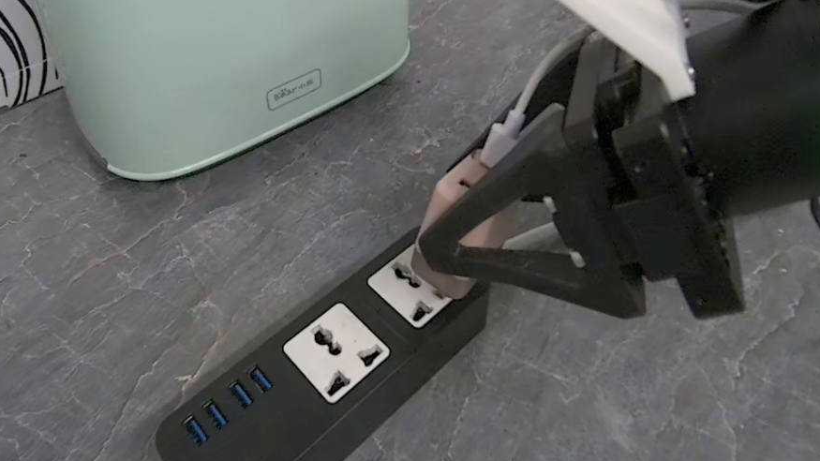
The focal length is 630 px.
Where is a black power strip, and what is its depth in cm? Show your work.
Position in the image: (316, 384)
Opposite edges: (271, 332), (367, 437)
Size in the image = √((367 - 271)² + (437 - 332)²) = 142 px
Physical size ≈ 5.7 cm
Distance = focal length × physical size / size in the image = 630 × 5.7 / 142 = 25.3 cm
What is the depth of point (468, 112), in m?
0.426
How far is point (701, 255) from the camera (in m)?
0.179
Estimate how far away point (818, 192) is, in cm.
18.1
